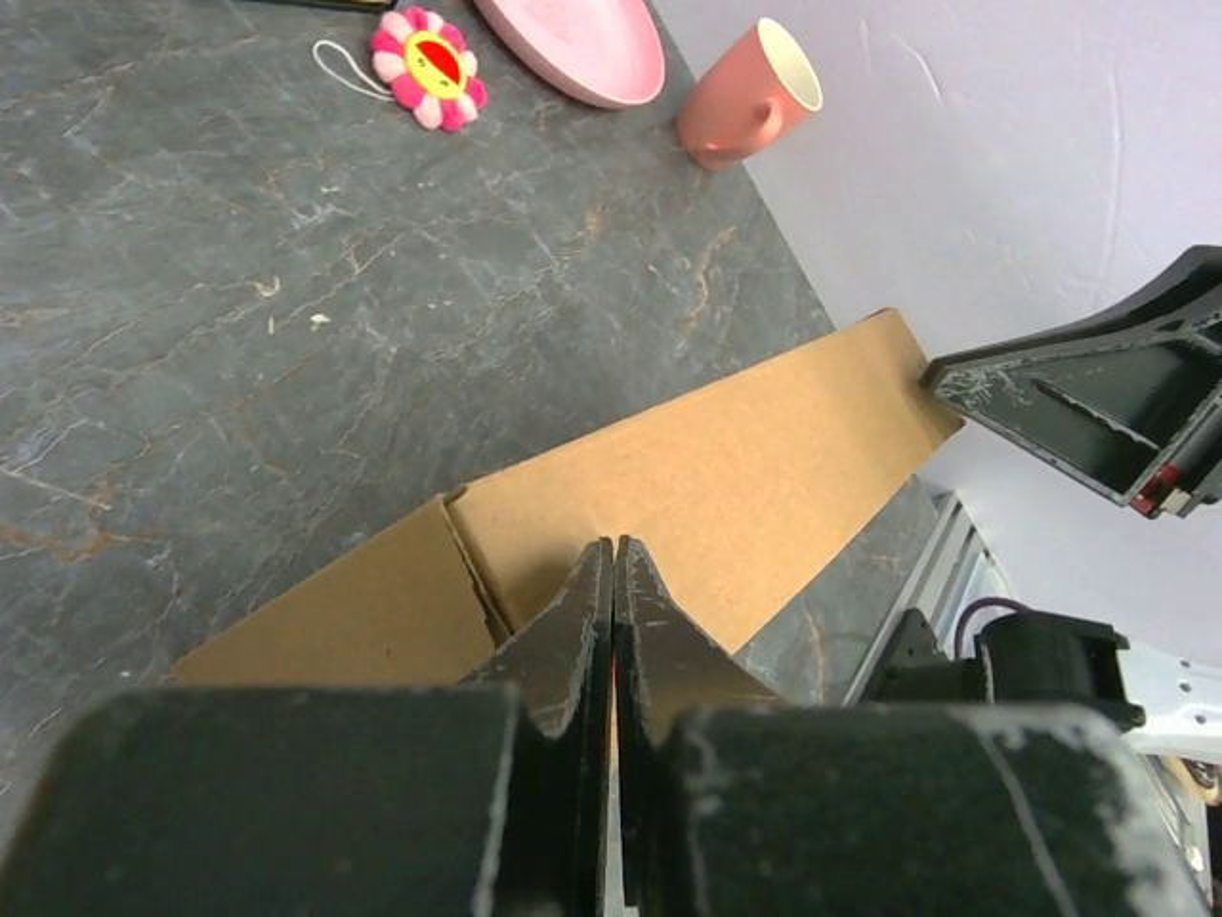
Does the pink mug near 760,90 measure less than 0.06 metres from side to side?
Nope
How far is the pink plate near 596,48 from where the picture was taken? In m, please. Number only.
0.582
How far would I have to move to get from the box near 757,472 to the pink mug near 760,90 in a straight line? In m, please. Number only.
0.468
